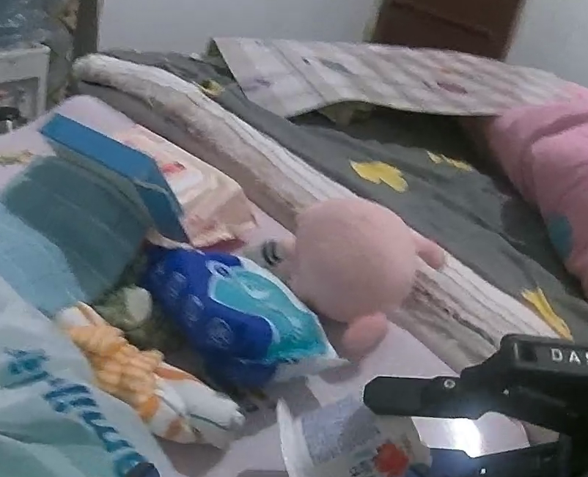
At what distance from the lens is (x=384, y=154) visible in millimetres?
660

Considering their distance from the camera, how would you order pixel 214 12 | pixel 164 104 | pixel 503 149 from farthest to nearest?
1. pixel 214 12
2. pixel 503 149
3. pixel 164 104

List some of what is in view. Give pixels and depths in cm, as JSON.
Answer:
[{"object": "blue pack", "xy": [234, 316], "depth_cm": 30.5}, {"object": "grey blanket", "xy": [432, 191], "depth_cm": 60.4}, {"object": "teal towel", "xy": [43, 228], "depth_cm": 36.7}, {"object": "striped blanket", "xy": [278, 169], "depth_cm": 52.1}, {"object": "pink plush", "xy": [351, 264], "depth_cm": 37.3}, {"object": "blue box", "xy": [124, 169], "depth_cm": 34.0}]

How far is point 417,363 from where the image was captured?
38.5 centimetres

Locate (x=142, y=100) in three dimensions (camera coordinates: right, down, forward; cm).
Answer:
(-18.1, -17.4, 64.3)

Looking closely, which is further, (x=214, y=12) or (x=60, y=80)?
(x=214, y=12)

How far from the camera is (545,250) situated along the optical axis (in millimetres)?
573

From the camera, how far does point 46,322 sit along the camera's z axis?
23.7 centimetres

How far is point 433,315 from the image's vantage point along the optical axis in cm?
42.4

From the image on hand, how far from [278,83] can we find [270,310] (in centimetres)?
47.3

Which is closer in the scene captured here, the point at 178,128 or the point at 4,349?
the point at 4,349

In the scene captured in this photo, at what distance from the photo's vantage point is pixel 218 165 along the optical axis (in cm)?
55.1

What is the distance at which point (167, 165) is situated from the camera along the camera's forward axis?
0.463 meters

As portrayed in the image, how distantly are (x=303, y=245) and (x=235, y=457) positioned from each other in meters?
0.160

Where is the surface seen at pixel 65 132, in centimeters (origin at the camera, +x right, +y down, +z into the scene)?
(-16.1, -8.1, 36.6)

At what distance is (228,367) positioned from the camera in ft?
1.013

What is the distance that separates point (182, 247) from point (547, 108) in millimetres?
555

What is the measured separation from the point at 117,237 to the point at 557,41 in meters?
2.495
